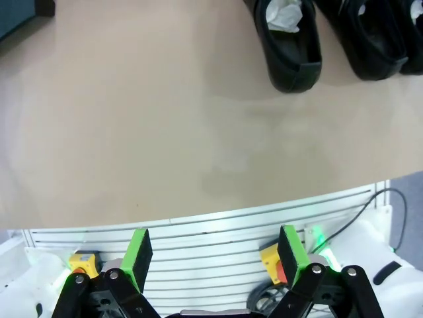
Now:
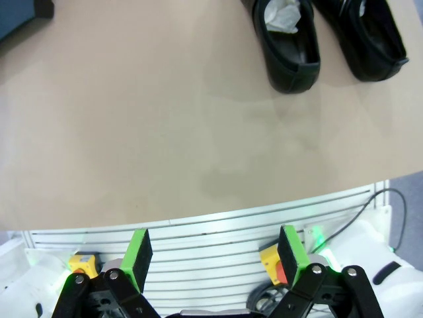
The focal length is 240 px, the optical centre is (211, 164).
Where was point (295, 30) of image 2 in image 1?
[297, 29]
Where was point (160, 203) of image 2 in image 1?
[161, 203]
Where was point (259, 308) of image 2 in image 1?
[259, 308]
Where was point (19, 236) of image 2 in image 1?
[19, 234]
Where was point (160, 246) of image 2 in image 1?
[160, 245]
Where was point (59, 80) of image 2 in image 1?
[59, 79]
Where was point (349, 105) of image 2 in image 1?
[350, 105]
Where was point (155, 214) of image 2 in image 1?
[155, 213]
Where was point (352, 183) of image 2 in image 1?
[353, 183]
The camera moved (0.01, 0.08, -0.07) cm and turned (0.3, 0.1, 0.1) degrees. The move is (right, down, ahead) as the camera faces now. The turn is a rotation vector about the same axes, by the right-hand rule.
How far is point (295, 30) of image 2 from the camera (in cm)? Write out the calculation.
Same point in image 1: (297, 29)
Lens distortion: too large to triangulate
Depth ≈ 27.7 cm
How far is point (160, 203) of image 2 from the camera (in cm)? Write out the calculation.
Same point in image 1: (161, 203)
Lens distortion: small
With the camera's turn undone = (161, 203) rotated by (-0.3, -0.1, -0.1) degrees = (161, 204)
Shift in x = 161 - 160 = 1 px, too small to triangulate
Depth ≈ 37.2 cm
